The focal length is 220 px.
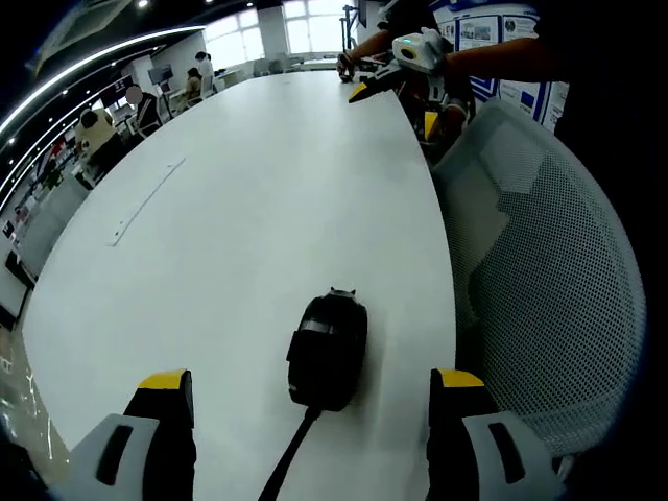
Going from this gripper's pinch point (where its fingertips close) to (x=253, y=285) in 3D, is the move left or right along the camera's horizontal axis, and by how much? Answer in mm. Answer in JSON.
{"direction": "left", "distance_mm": 83}

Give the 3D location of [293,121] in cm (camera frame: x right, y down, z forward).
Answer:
(-7.8, -39.0, 50.8)

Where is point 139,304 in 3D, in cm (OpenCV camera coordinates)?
(-26.9, 5.8, 24.0)

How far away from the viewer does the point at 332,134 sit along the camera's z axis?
1.442 ft

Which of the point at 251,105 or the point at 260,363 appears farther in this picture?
the point at 251,105

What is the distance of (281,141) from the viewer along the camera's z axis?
441 millimetres

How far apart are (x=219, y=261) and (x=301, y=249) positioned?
0.109 meters

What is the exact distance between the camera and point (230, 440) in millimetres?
150

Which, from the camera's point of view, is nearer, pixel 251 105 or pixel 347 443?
pixel 347 443

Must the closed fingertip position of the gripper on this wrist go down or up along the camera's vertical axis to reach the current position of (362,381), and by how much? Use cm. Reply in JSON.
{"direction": "down", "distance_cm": 4.8}

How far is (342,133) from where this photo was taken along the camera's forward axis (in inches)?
17.32

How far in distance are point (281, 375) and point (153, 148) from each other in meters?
1.003

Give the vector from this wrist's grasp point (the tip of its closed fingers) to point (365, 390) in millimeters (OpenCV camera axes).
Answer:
(36, 56, 59)

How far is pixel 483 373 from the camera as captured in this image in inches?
6.72

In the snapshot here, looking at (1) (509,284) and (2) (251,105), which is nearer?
(1) (509,284)

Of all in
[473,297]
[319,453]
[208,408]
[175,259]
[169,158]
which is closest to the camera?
[319,453]

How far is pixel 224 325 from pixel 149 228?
0.288 m

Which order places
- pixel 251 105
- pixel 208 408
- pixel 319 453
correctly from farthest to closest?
pixel 251 105 → pixel 208 408 → pixel 319 453

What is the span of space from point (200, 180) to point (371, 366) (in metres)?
0.453

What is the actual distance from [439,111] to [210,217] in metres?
0.395

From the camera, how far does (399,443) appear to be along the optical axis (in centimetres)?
14.2

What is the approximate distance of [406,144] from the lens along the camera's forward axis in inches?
15.68

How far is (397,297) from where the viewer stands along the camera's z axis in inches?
8.71

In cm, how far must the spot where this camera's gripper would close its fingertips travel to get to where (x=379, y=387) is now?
9.3

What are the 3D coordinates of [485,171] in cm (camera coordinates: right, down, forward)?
(24.4, -13.9, 24.1)

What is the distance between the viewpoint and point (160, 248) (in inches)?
11.56

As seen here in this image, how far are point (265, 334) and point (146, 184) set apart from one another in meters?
0.576
